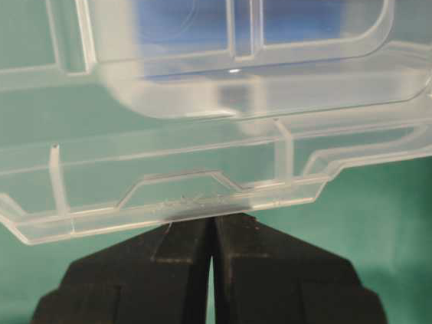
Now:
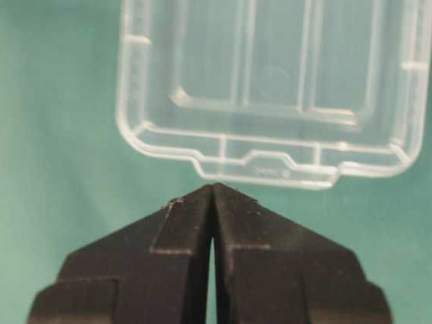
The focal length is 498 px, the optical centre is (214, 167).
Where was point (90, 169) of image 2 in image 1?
out of view
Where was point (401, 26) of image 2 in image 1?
out of view
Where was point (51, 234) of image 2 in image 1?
out of view
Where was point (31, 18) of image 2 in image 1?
out of view
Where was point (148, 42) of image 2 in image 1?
out of view
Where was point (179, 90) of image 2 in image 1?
out of view
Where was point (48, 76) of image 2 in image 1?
out of view
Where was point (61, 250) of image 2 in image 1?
out of view
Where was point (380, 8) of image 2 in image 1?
out of view
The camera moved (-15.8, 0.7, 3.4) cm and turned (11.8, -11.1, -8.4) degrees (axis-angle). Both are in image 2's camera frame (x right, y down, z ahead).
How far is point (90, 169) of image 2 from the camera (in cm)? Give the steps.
In image 1: out of view, so can't triangulate
Estimated depth ≈ 33.5 cm
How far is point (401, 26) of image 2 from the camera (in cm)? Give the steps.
In image 1: out of view, so can't triangulate
Estimated depth ≈ 32.3 cm
